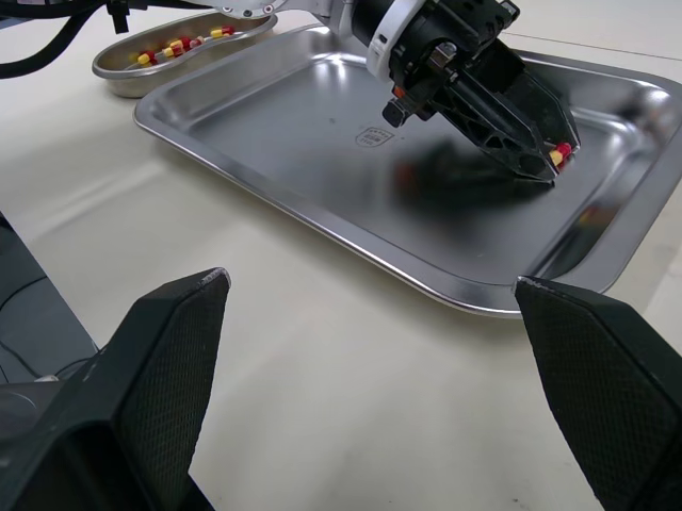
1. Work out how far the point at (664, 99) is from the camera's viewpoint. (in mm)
~230 millimetres
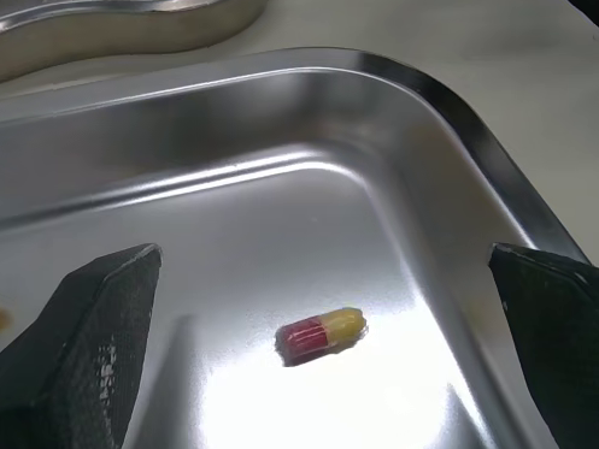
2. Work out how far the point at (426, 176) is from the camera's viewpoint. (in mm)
~132 millimetres
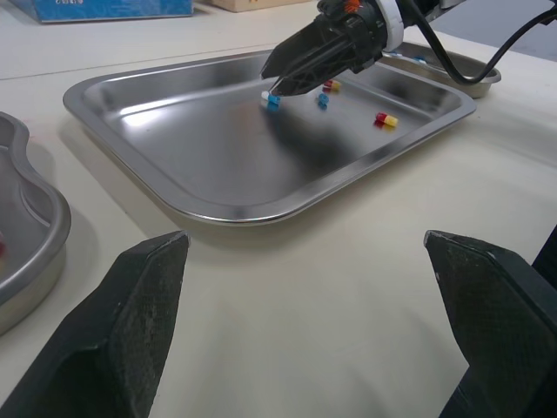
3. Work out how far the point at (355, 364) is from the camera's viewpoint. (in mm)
~126 millimetres
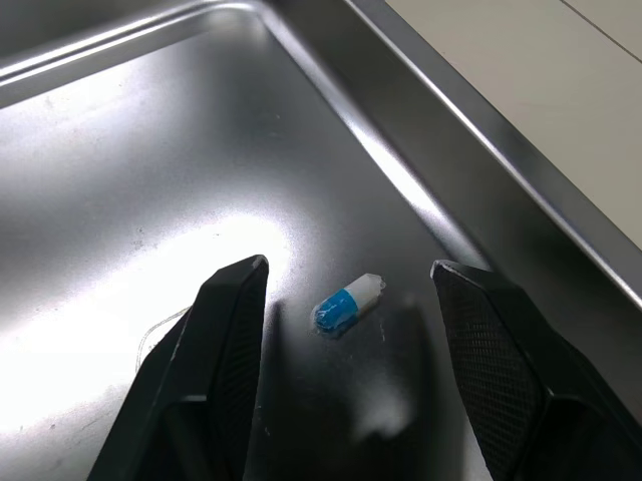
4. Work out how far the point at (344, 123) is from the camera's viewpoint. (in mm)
~146 millimetres
